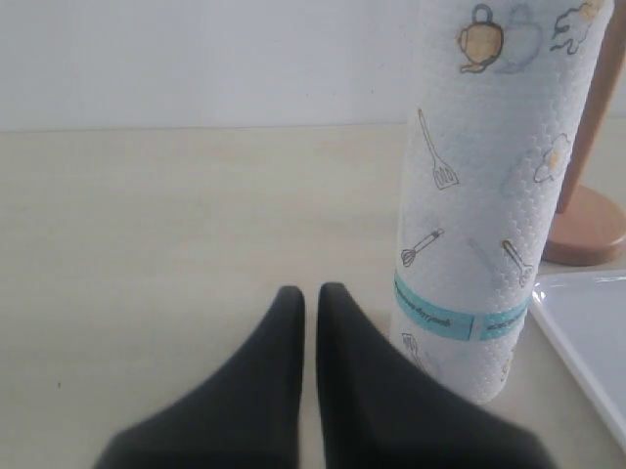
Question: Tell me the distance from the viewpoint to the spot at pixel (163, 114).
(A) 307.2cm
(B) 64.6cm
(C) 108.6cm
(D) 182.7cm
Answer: (B) 64.6cm

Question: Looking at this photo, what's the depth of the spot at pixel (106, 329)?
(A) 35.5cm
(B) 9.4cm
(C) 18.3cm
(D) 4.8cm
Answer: (A) 35.5cm

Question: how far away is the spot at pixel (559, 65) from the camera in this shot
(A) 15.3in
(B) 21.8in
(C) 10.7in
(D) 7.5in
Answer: (D) 7.5in

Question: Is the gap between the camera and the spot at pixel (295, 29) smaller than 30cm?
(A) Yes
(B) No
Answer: (B) No

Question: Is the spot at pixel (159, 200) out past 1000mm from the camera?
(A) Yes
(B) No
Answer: (B) No

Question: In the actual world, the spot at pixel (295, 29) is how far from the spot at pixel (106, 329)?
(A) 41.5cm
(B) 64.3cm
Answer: (A) 41.5cm

